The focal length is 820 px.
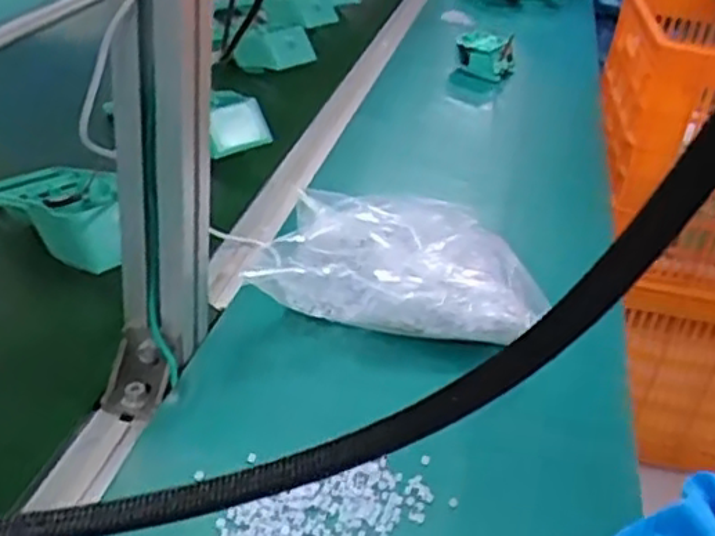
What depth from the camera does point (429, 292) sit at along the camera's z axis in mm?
582

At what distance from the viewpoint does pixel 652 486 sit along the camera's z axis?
1541mm

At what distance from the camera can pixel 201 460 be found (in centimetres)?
48.7

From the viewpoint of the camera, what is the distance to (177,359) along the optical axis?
53.0cm

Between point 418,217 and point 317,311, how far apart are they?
0.106 meters

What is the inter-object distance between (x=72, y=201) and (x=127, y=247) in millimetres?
215

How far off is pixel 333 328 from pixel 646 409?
1.084m

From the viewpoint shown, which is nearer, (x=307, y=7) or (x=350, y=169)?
(x=350, y=169)

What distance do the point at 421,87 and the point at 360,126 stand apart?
0.162m

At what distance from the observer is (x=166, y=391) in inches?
20.30

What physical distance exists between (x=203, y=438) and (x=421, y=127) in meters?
0.624

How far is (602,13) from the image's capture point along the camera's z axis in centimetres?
166.6

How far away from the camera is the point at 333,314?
606 millimetres

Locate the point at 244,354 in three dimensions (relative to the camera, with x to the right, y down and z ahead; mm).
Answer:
(-78, 60, 570)

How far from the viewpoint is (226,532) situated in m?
0.437

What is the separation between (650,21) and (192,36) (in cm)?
127.3

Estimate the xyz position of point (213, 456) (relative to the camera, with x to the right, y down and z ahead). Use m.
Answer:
(-0.085, 0.112, 0.492)

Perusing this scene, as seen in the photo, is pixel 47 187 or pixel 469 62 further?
pixel 469 62

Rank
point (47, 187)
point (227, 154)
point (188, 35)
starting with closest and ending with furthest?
point (188, 35) → point (47, 187) → point (227, 154)

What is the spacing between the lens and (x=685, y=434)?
4.996 ft

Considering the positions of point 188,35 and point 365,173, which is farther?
point 365,173

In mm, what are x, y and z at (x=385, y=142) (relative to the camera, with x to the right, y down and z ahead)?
(33, -147, 964)

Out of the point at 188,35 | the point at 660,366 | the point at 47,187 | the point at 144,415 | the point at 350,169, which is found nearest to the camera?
the point at 188,35
